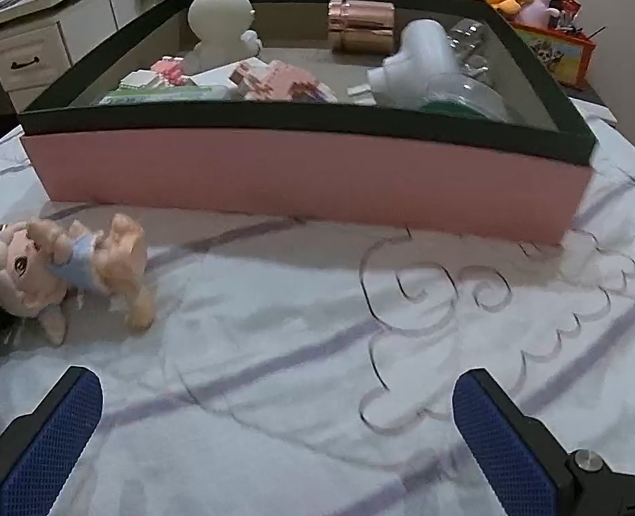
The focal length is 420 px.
| point 227,447 depth estimate (cm) | 12 |
| sensor-to-point 411,345 distance (cm) | 14 |
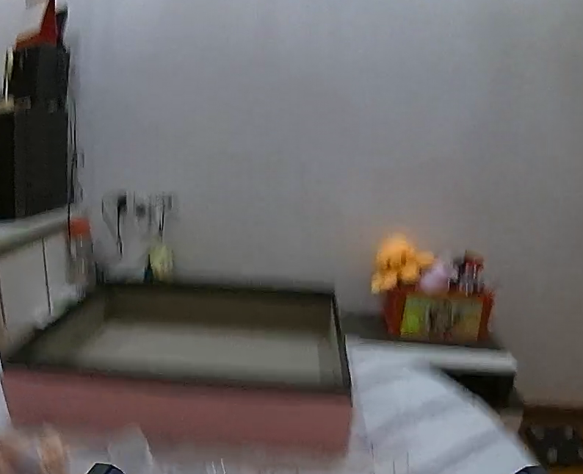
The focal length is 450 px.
| point 219,139 depth estimate (cm) | 144 |
| sensor-to-point 357,330 distance (cm) | 134 |
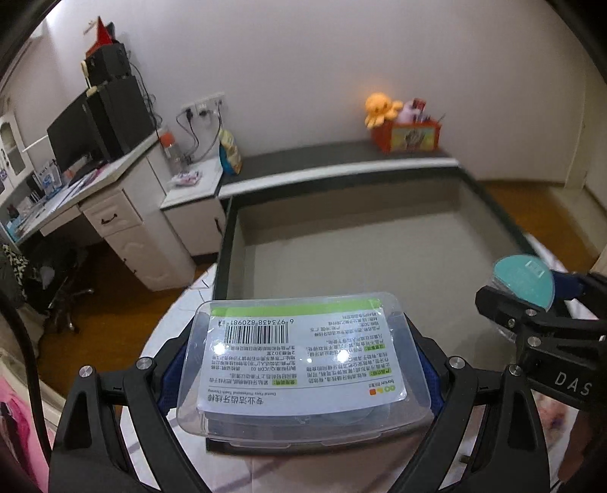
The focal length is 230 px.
| point 209,106 depth estimate (cm) | 93 |
| sensor-to-point 214,360 distance (cm) | 7 |
